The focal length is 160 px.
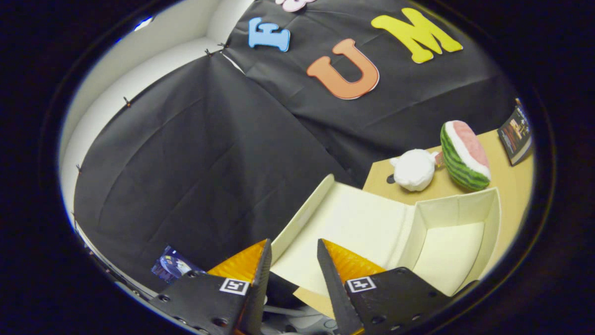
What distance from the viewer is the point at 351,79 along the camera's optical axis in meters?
0.644

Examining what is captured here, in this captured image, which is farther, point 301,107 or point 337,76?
point 301,107

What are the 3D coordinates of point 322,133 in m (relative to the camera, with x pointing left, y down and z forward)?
(-0.158, -0.243, 0.983)

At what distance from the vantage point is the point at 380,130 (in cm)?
75.2

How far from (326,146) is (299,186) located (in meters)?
0.340

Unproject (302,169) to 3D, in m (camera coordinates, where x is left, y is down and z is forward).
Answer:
(-0.026, 0.014, 0.901)

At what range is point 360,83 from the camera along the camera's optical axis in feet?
2.085

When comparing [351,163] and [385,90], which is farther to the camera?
[351,163]

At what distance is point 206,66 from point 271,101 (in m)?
0.587

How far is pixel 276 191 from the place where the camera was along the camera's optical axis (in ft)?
2.766

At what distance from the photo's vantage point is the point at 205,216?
0.694m

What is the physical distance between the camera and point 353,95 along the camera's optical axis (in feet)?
2.319

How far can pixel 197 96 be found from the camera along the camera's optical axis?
719 mm

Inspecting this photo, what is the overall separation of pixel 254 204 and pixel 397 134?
0.859 meters

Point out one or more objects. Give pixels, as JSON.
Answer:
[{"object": "desk", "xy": [502, 171]}, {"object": "open box", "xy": [422, 231]}]

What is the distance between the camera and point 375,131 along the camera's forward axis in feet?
2.538

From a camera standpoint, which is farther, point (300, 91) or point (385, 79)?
point (300, 91)

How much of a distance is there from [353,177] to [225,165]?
795 millimetres
